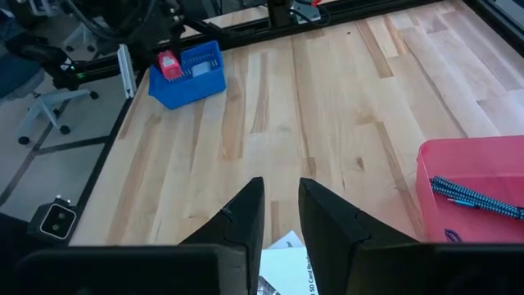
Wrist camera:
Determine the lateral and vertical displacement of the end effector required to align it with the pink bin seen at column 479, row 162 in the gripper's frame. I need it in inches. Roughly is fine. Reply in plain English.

The in-plane displacement from the gripper axis to the pink bin seen at column 479, row 162 amounts to 9 inches right and 3 inches down.

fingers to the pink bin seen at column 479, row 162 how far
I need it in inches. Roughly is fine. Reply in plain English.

The gap between the jaw tips and the pink bin seen at column 479, row 162 is about 12 inches.

